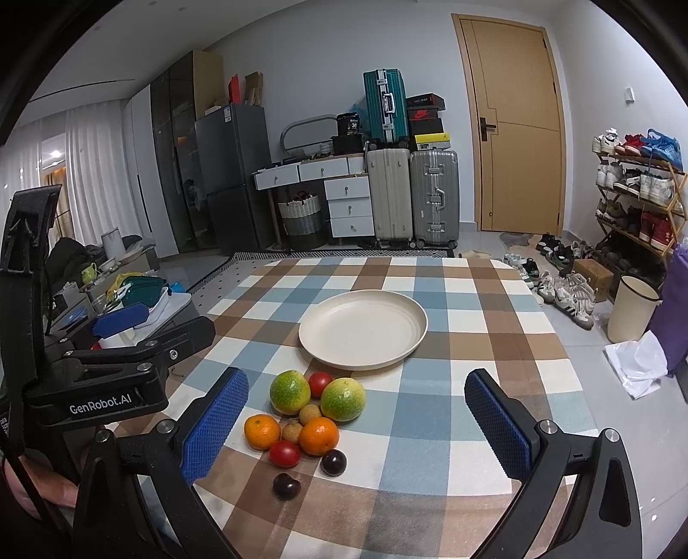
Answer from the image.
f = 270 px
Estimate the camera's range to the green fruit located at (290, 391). 0.27 meters
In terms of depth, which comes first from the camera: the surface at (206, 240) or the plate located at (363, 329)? the plate located at (363, 329)
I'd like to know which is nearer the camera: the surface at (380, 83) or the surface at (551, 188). the surface at (380, 83)
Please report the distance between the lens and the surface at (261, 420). 0.25 meters
